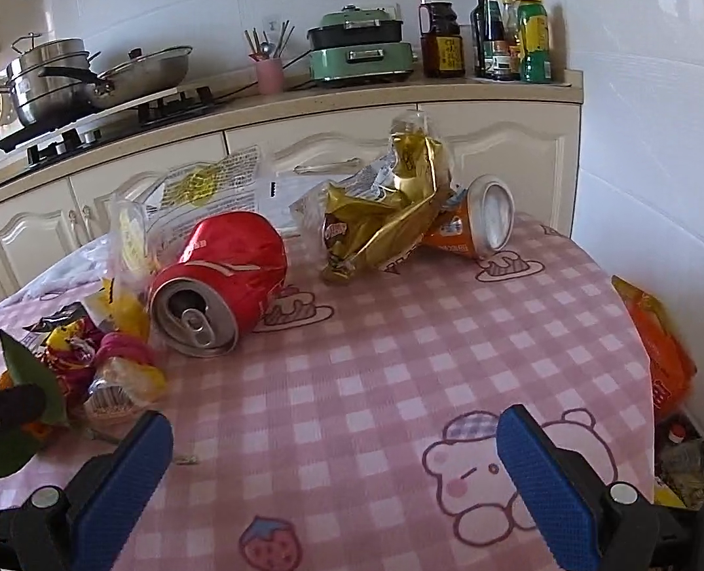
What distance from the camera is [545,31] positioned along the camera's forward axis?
733mm

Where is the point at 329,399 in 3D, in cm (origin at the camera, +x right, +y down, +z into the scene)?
(-1.0, 5.5, 18.8)

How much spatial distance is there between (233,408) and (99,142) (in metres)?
0.928

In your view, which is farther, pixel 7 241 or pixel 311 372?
pixel 7 241

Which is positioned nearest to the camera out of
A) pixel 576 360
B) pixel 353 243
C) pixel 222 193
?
pixel 576 360

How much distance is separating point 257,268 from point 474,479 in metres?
0.159

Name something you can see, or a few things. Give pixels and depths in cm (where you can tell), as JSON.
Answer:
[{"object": "crushed red can", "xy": [220, 286], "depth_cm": 20.3}, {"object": "counter", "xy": [267, 103], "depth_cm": 77.0}, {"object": "orange bag", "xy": [659, 345], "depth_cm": 62.3}, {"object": "gold foil bag", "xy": [390, 215]}, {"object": "white tiled wall", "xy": [693, 155]}, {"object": "orange can", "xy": [469, 221], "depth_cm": 25.7}]

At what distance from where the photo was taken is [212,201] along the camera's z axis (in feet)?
0.916

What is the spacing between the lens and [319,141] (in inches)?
31.64

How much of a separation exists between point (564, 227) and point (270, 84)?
3.044 ft

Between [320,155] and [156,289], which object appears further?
[320,155]

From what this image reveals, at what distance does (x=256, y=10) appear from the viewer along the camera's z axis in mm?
1080

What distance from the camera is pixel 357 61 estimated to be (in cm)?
82.7

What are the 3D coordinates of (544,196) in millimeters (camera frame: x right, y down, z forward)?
(481, -224, 913)

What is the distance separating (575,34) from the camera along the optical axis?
713mm

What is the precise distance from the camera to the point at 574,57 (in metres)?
0.752

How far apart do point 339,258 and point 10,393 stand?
0.655ft

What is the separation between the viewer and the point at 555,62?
83.7 cm
